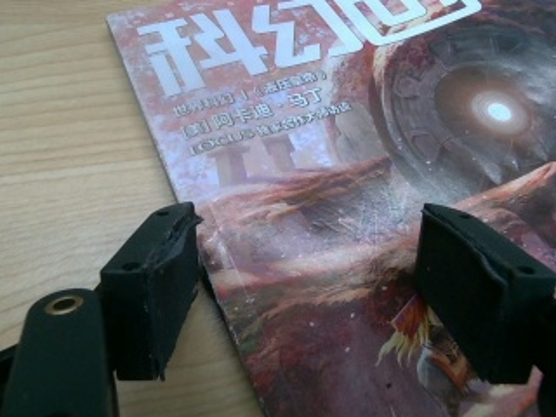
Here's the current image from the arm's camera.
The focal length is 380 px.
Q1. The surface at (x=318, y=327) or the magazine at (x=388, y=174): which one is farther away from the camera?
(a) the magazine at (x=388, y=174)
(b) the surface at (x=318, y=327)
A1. a

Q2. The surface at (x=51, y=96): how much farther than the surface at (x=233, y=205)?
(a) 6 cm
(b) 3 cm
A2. b

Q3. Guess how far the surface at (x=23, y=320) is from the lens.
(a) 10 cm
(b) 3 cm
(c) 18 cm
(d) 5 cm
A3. a

